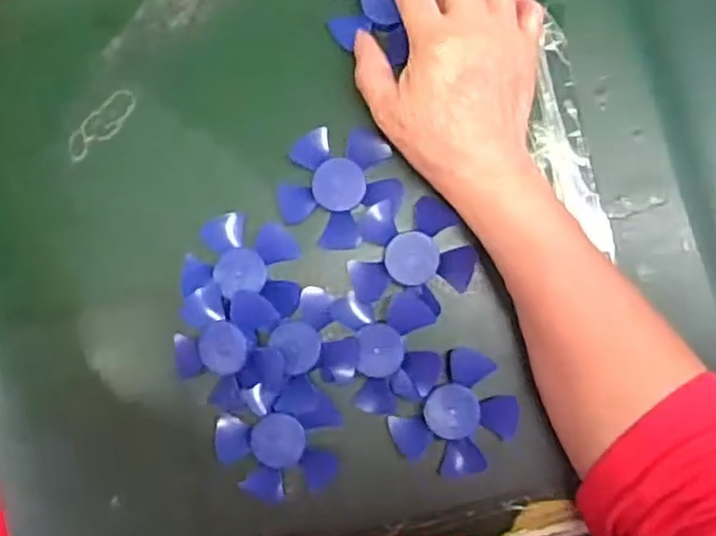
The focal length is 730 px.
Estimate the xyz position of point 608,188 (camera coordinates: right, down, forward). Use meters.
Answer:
(0.146, -0.046, 0.433)

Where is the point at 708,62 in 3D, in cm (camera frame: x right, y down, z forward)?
(20.6, -12.1, 43.8)

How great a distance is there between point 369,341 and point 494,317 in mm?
75

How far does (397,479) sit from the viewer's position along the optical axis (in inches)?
16.96

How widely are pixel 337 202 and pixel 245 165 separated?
0.061 metres

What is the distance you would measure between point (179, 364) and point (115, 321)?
0.051m

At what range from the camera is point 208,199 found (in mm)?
441

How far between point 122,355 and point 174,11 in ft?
0.697

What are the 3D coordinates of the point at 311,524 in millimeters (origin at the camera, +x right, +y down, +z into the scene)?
(-28, 150, 429)

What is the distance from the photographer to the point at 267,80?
1.448ft

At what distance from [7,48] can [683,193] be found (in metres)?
0.414

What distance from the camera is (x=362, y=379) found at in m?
0.426

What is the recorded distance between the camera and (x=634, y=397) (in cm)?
36.4

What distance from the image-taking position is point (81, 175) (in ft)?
1.470

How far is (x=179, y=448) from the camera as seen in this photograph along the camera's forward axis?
17.16 inches

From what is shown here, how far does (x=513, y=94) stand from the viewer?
399mm

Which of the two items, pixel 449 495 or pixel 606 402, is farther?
pixel 449 495

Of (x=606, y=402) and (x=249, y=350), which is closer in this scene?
(x=606, y=402)

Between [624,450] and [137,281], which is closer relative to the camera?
[624,450]

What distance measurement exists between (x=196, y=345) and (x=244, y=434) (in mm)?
59

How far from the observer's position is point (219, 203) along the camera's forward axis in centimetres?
44.0
